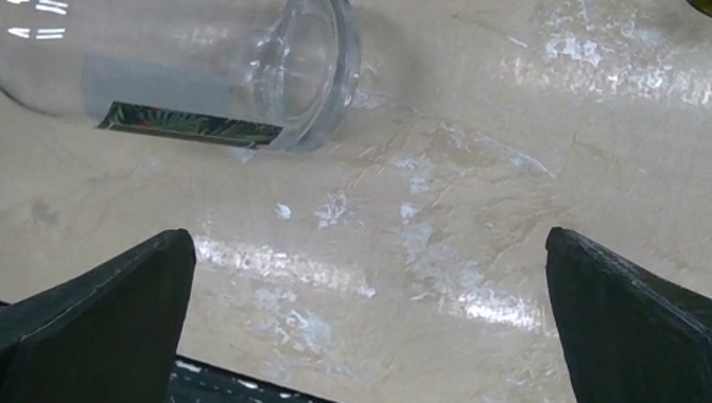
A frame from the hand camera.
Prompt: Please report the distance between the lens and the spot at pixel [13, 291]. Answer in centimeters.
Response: 46 centimeters.

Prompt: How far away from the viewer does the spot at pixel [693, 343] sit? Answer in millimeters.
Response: Close to 84 millimeters.

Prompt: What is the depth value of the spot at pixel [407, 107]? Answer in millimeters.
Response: Estimated at 359 millimeters.

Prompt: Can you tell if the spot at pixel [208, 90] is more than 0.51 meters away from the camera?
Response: no

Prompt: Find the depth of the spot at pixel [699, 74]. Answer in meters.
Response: 0.31 meters from the camera.

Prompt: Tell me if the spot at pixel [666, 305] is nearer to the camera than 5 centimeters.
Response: no

